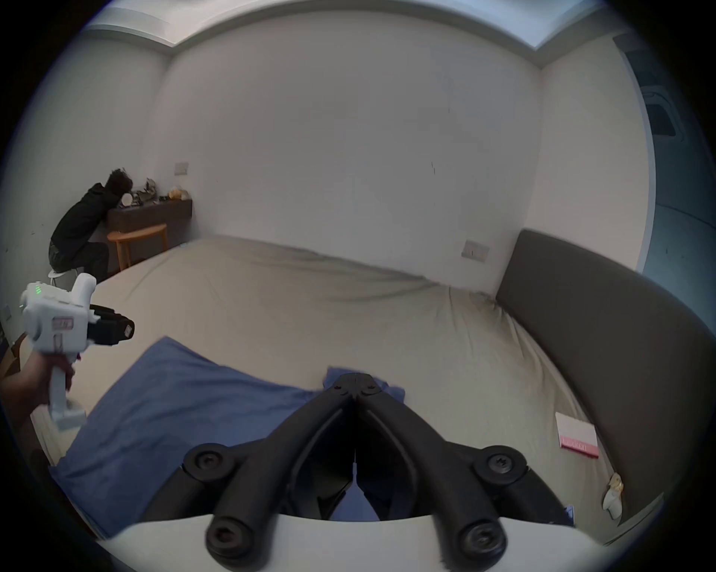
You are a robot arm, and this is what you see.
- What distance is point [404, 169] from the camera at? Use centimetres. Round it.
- The depth is 104 cm.
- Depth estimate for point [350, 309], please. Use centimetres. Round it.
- About 76 cm.
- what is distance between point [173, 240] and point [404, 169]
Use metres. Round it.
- They're about 1.88 m apart.
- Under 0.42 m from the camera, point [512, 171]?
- No.
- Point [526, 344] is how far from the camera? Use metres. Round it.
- Point [526, 344] sits about 0.74 m away.
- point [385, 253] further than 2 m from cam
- No.
